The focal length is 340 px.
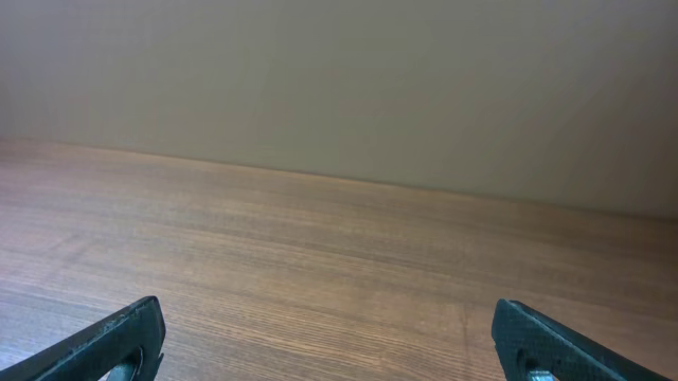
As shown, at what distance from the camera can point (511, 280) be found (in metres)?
0.396

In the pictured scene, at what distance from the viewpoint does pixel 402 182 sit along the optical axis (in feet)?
2.032

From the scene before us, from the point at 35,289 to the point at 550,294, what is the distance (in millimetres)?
547

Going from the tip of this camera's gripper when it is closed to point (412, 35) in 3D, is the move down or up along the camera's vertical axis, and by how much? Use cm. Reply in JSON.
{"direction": "up", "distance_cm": 26.3}

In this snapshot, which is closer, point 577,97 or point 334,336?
point 334,336

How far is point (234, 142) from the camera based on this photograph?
650 millimetres

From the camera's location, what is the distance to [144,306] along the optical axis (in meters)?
0.085

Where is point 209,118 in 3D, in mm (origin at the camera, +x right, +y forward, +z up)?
(-235, 637, 133)

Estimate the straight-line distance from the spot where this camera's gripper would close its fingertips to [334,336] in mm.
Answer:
242

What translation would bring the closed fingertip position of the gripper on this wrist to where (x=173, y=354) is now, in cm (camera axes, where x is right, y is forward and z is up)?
(-13.8, 19.4, -10.5)

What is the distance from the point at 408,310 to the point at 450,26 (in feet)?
1.298

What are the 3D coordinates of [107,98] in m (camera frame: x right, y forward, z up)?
(-0.444, 0.662, 0.176)

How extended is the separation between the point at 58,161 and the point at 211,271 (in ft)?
1.594

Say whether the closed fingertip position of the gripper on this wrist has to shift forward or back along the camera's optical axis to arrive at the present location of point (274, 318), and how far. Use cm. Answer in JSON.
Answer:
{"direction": "forward", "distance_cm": 23.5}

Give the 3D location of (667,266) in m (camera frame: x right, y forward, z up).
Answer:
(0.426, 0.437, -0.099)

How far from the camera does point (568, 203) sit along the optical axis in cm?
57.6

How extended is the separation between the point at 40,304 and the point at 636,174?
0.796m

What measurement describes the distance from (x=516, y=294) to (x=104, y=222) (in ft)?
1.731

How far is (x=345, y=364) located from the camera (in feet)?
0.948

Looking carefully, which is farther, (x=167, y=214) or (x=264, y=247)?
(x=167, y=214)

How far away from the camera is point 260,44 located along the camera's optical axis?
0.558 m

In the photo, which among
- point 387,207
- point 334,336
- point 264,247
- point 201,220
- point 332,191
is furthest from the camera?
point 332,191

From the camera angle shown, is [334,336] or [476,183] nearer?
[334,336]

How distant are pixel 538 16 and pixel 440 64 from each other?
5.46 inches

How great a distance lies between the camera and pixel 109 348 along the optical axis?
0.072 metres

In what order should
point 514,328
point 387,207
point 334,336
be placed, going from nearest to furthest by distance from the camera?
point 514,328
point 334,336
point 387,207

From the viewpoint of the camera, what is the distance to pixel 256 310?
33.9 centimetres
